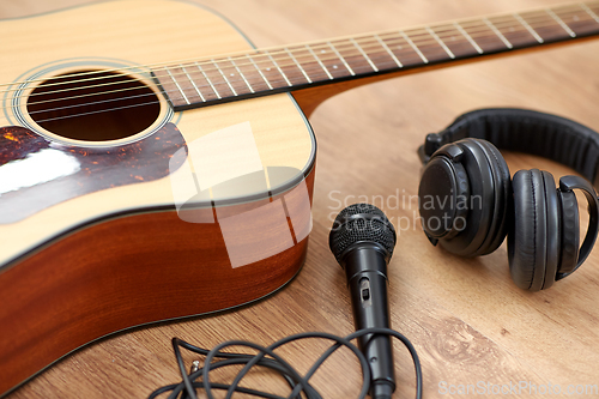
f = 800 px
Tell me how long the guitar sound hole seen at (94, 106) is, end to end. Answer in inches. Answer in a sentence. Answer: In real life, the guitar sound hole seen at (94, 106) is about 4.4 in long.
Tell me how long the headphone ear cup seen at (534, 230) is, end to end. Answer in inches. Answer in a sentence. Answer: In real life, the headphone ear cup seen at (534, 230) is about 3.4 in long.
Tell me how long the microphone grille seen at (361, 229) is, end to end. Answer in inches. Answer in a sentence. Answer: In real life, the microphone grille seen at (361, 229) is about 1.9 in long.
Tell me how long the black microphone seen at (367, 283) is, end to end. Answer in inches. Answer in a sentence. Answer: In real life, the black microphone seen at (367, 283) is about 5.8 in long.
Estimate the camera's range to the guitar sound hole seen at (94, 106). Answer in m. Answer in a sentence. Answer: The range from the camera to the guitar sound hole seen at (94, 106) is 0.665 m.
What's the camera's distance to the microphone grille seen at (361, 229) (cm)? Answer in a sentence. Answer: The microphone grille seen at (361, 229) sits 61.0 cm from the camera.
